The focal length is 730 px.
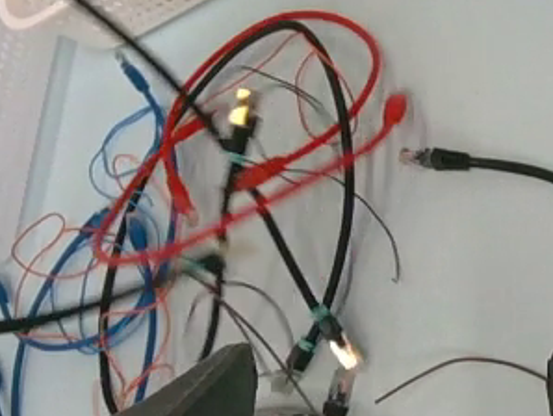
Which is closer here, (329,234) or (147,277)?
(329,234)

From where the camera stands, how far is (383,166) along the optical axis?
18.61 inches

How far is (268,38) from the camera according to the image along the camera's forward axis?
593mm

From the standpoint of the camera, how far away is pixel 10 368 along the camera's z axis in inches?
26.80

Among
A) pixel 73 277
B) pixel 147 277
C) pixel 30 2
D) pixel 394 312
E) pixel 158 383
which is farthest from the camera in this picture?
pixel 30 2

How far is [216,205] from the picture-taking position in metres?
0.567

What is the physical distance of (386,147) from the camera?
18.73 inches

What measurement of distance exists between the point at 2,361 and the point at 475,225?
473 mm

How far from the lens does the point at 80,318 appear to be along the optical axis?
63.4cm

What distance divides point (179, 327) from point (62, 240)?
0.191m

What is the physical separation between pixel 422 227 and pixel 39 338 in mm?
382

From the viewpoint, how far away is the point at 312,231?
495 mm

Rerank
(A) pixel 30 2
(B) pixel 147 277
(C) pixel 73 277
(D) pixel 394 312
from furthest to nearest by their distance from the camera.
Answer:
(A) pixel 30 2 > (C) pixel 73 277 > (B) pixel 147 277 > (D) pixel 394 312

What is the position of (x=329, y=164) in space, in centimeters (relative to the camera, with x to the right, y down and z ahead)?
(3.6, -2.9, 49.3)

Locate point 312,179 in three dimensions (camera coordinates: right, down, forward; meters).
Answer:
(0.026, -0.019, 0.504)

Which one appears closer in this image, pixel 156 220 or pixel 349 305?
pixel 349 305

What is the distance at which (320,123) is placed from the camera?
1.720 feet

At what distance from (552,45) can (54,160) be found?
1.624 feet

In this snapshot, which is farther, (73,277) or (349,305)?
(73,277)

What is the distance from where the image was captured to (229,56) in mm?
601

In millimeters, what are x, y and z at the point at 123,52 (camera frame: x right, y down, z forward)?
(-138, -142, 721)

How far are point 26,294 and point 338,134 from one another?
1.156 feet

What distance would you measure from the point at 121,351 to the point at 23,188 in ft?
0.780
